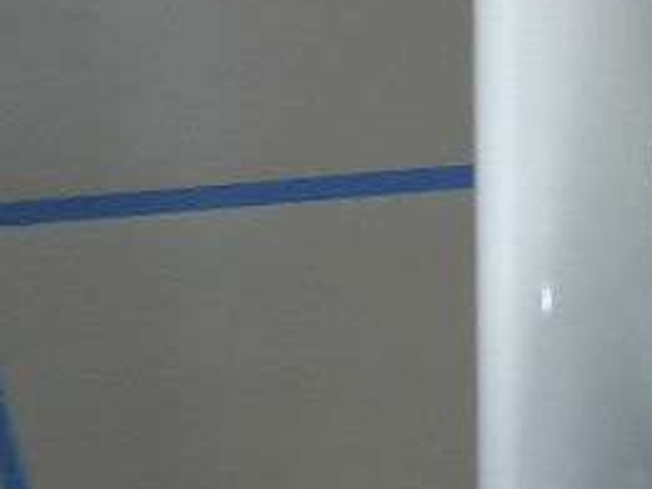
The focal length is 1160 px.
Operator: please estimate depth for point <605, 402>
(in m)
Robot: It's about 0.123m away.
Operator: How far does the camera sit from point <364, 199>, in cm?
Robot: It's 43.0cm away.
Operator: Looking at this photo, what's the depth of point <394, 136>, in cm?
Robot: Roughly 41.6cm.
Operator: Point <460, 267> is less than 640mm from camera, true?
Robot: yes
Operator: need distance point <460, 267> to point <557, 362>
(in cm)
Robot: Somewhere around 32.7cm.
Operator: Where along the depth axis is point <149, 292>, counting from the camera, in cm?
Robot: About 45.0cm.
